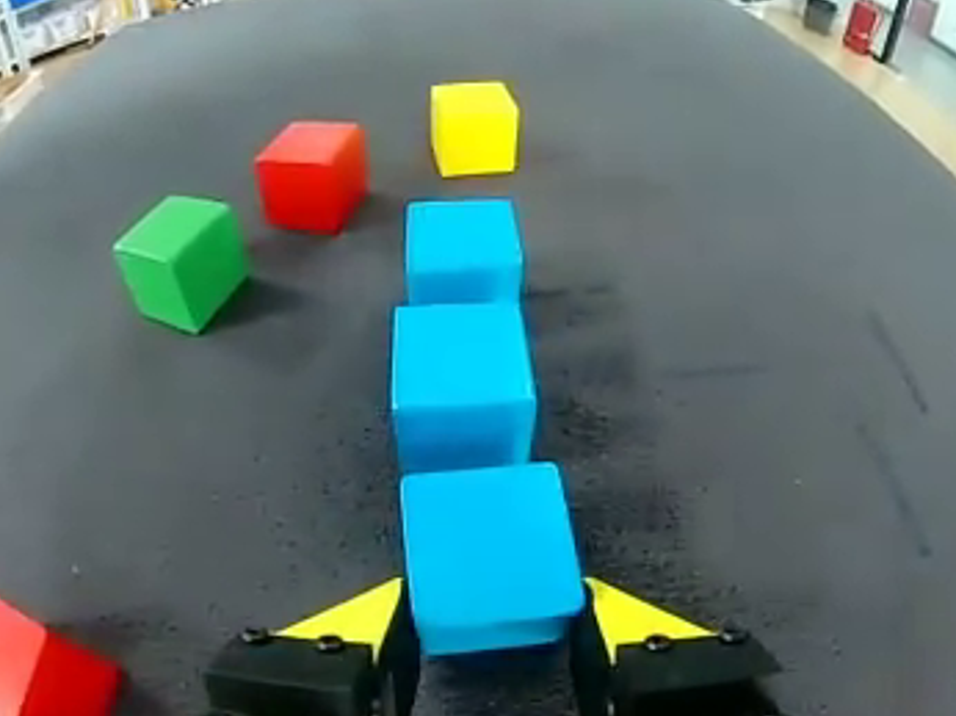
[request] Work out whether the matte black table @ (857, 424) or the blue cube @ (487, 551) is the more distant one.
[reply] Of the pair the matte black table and the blue cube @ (487, 551), the one farther out is the matte black table.
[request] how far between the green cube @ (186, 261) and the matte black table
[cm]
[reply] The matte black table lies at a distance from the green cube @ (186, 261) of about 20.6 cm.
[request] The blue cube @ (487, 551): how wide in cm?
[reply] The real width of the blue cube @ (487, 551) is roughly 2.9 cm.
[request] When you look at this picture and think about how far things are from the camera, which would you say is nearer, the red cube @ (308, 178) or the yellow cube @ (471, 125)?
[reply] Of the red cube @ (308, 178) and the yellow cube @ (471, 125), the one in front from the camera's view is the red cube.
